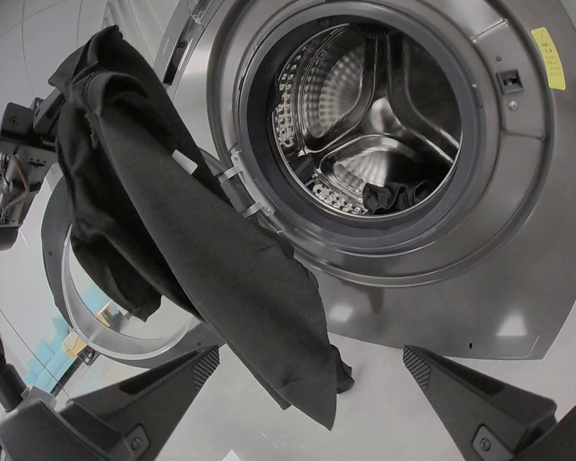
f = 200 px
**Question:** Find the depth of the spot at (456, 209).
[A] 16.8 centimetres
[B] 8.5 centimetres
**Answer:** [A] 16.8 centimetres

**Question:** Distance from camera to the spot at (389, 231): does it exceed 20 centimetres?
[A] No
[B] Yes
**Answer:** [B] Yes

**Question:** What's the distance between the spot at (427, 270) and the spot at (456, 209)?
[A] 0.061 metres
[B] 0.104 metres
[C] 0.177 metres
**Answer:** [B] 0.104 metres

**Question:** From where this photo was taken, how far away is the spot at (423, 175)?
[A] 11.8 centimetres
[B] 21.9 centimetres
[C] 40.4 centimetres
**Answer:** [C] 40.4 centimetres

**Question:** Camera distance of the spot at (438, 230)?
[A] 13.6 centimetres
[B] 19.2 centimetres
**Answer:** [B] 19.2 centimetres

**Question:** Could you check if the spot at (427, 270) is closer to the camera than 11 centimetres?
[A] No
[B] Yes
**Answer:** [A] No

